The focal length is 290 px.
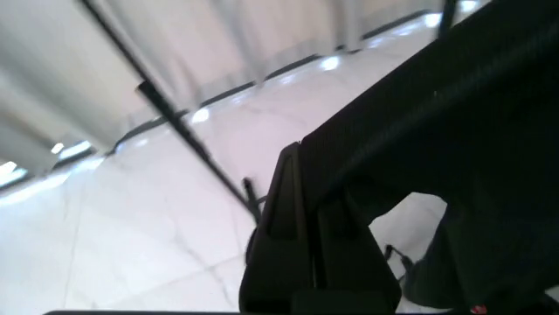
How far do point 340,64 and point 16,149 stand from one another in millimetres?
1720

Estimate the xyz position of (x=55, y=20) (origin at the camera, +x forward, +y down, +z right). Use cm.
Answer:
(112.0, -54.6, -87.9)

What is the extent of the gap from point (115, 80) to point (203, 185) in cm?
67.5

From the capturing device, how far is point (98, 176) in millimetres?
1524

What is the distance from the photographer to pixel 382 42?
1.544 meters

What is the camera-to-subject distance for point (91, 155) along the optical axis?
5.259ft

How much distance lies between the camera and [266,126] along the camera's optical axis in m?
1.431

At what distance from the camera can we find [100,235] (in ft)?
4.305

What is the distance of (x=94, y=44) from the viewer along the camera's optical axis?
1228 millimetres

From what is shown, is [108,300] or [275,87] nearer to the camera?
[108,300]

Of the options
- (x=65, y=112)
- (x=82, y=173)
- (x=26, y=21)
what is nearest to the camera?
(x=26, y=21)

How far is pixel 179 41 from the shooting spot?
1.351m

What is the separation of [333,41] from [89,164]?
1498 mm

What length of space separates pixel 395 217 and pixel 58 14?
1.505m

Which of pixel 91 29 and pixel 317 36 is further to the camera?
pixel 317 36

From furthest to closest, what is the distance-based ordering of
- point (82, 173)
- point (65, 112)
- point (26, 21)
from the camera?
point (82, 173)
point (65, 112)
point (26, 21)

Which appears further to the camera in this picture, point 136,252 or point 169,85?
point 169,85

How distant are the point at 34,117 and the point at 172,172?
2.336 ft

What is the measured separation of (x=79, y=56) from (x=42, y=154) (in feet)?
2.087

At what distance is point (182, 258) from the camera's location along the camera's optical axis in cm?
115.1

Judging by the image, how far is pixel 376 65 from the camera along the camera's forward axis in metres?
1.469

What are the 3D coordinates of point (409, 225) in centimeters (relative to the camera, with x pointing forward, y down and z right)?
(100.2, 23.7, 46.7)

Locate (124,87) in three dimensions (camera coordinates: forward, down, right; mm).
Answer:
(1423, -358, -767)
